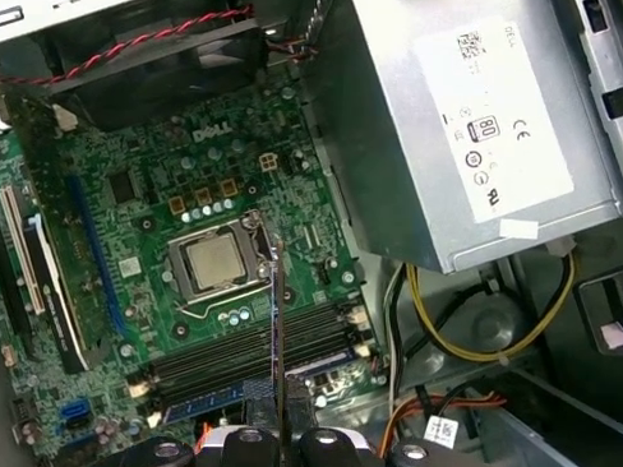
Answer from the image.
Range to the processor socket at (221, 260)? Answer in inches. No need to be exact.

13 in.

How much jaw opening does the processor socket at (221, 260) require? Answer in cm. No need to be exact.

7 cm.

